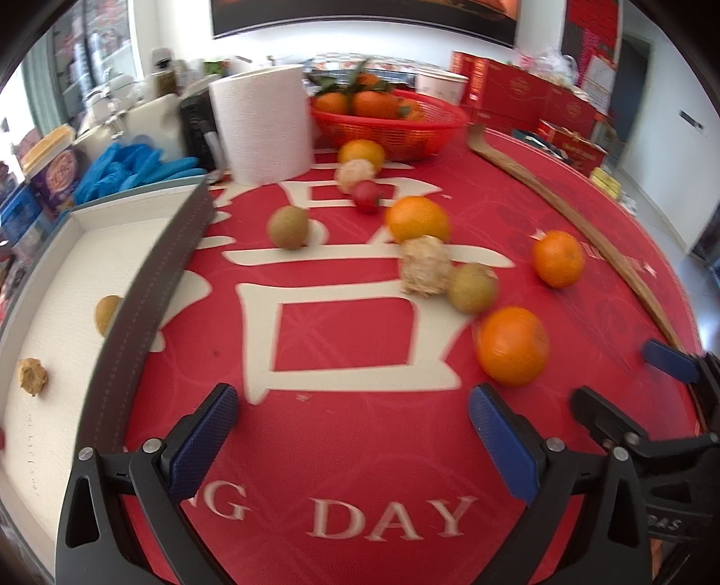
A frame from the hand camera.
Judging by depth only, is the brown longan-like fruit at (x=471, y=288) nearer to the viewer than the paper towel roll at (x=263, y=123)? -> Yep.
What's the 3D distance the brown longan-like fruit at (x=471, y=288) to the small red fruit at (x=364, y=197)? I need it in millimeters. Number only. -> 95
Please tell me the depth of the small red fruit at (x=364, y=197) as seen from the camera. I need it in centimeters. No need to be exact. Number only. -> 17
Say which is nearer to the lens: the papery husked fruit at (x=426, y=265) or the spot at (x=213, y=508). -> spot at (x=213, y=508)
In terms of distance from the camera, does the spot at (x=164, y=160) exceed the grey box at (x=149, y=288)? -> Yep.
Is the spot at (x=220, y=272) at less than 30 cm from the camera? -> Yep.
